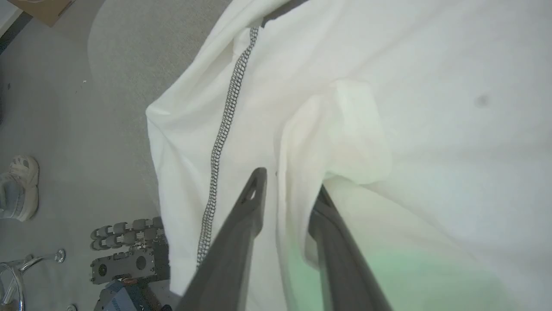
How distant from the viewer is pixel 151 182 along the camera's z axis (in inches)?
7.58

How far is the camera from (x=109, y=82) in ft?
0.79

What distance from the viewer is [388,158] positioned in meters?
0.12

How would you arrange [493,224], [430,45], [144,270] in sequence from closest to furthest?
[493,224] < [430,45] < [144,270]

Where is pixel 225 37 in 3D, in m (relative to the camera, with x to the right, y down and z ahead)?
(-0.037, -0.083, 0.150)

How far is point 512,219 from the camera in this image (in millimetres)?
96

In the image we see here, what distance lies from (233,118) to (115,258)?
0.50 m

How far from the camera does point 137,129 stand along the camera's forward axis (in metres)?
0.21

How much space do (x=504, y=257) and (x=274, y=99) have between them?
0.487 feet

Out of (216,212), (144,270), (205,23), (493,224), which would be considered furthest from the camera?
(144,270)

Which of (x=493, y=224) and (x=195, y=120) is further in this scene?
(x=195, y=120)

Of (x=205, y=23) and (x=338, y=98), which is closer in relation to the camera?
(x=338, y=98)

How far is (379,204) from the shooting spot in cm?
11.3

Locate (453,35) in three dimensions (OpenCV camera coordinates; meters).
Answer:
(0.102, -0.069, 0.120)

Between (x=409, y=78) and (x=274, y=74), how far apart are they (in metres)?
0.08

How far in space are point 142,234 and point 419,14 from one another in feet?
1.75

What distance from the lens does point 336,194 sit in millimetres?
116

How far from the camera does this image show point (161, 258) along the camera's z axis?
0.42 metres

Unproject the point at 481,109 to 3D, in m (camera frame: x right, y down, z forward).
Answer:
(0.107, -0.024, 0.109)

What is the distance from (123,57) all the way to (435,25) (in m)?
0.30

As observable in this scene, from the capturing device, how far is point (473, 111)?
0.11 meters

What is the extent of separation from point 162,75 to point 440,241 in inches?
9.82

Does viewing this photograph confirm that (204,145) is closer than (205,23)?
Yes
